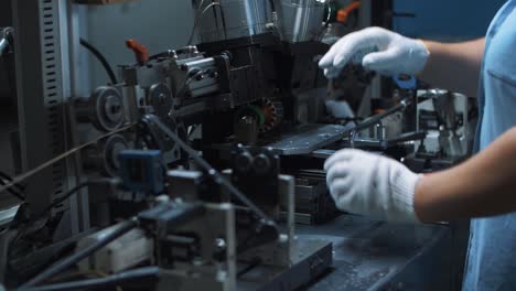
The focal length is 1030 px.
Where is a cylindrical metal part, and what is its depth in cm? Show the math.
Position in the image: (101, 108)
Edges: (76, 109), (124, 108)
Apparent span = √((124 − 76)² + (109 − 108)²) = 48 px
Actual span ≈ 7.4 cm
Depth = focal length × actual span / apparent span = 1030 × 7.4 / 48 = 158.8 cm
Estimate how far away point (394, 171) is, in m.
1.546
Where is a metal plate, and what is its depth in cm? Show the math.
Position in the image: (307, 139)
Edges: (265, 146), (346, 129)
Apparent span = √((346 − 265)² + (146 − 129)²) = 83 px
Actual span ≈ 15.5 cm
Depth = focal length × actual span / apparent span = 1030 × 15.5 / 83 = 192.3 cm
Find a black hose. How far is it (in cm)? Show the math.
Position in the image: (100, 60)
Edges: (83, 39), (117, 83)
Apparent span = √((117 − 83)² + (83 − 39)²) = 56 px
Actual span ≈ 10.6 cm
Depth = focal length × actual span / apparent span = 1030 × 10.6 / 56 = 195.0 cm
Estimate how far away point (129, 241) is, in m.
1.489
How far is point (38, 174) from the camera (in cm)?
170.0
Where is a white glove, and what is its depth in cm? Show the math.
Position in the image: (376, 53)
Edges: (324, 55), (429, 53)
Apparent span = √((429 − 324)² + (55 − 53)²) = 105 px
Actual span ≈ 18.8 cm
Depth = focal length × actual span / apparent span = 1030 × 18.8 / 105 = 184.4 cm
